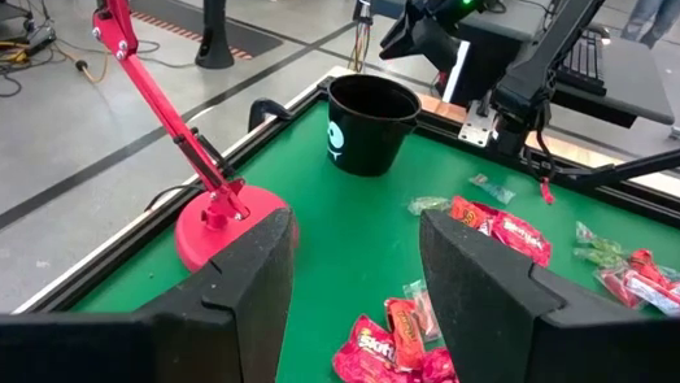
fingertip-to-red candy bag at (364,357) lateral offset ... 3.2 cm right
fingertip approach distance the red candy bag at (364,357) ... 22.2 cm
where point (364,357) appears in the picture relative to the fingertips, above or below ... below
